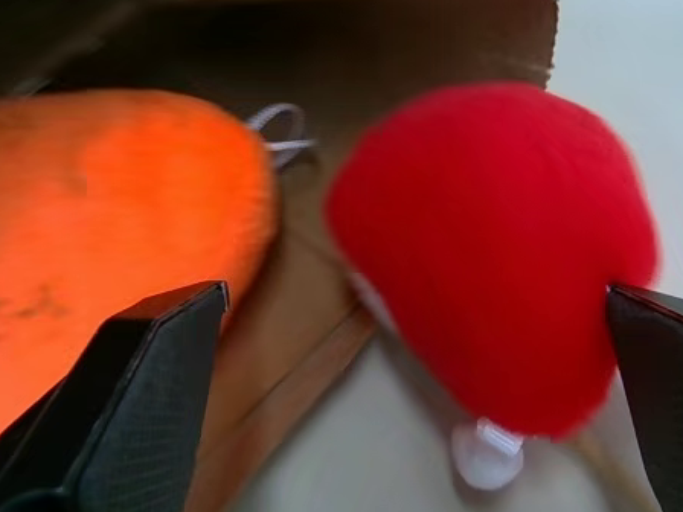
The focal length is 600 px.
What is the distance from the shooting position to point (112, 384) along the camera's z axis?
65 millimetres

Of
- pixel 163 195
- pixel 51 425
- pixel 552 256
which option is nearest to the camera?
pixel 51 425

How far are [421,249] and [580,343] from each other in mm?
31

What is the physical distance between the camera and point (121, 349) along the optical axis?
0.072 meters

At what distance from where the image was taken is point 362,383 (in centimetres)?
12.6

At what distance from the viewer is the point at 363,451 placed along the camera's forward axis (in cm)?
12.1

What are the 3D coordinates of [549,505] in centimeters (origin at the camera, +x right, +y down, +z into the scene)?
(3.9, 4.6, 11.0)

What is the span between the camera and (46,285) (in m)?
0.124

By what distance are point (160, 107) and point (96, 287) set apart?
4.6 centimetres

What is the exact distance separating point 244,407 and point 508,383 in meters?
0.053

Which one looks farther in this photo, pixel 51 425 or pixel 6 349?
pixel 6 349

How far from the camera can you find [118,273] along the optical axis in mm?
124

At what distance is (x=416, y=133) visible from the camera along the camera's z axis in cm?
10.8

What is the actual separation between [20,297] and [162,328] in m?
0.063

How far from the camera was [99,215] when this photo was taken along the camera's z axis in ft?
0.430

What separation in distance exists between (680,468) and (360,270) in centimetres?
6.4

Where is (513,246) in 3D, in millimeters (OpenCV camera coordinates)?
(28, -2, 96)

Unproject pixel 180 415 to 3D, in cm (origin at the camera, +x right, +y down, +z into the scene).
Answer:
(-2.1, 2.1, 8.0)

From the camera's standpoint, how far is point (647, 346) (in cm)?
8.3

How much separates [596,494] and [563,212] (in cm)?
5.4

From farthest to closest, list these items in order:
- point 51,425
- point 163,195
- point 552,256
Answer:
point 163,195 > point 552,256 > point 51,425

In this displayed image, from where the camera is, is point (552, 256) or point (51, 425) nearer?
point (51, 425)

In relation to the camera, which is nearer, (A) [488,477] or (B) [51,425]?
(B) [51,425]
